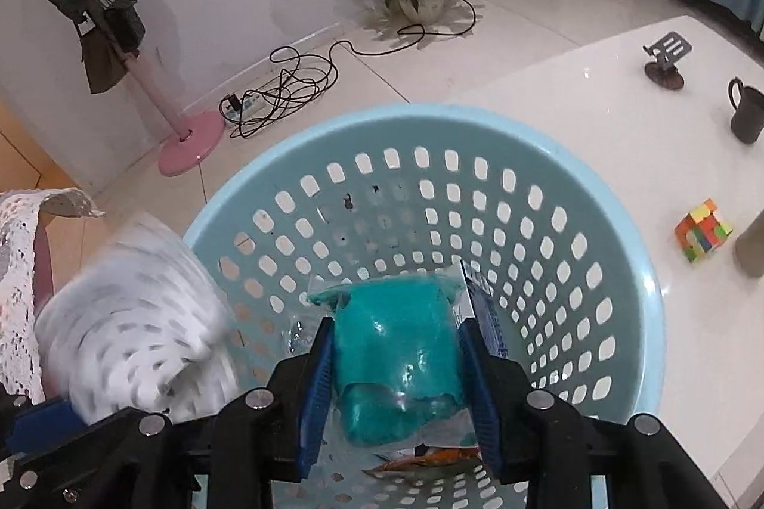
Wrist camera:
the crumpled teal wrapper vs the phone stand closest = The crumpled teal wrapper
the crumpled teal wrapper - width = 3.6 cm
less depth (the colour cube vs the light blue perforated basket) = The light blue perforated basket
the colour cube at (704, 230) to the phone stand at (668, 61) straight line = 38.5 cm
